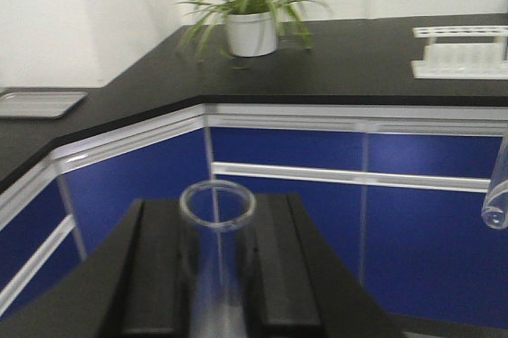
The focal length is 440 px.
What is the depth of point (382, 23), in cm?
146.8
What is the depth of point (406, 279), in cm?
116.9
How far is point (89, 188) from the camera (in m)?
1.013
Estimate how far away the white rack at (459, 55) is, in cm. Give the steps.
Real size ≈ 12.2 cm
Edge pixels: (459, 26), (459, 78)
Size in the image = 78 − 26 = 52 px
Distance from the camera = focal length × real size / size in the image = 440 × 12.2 / 52 = 103.2 cm
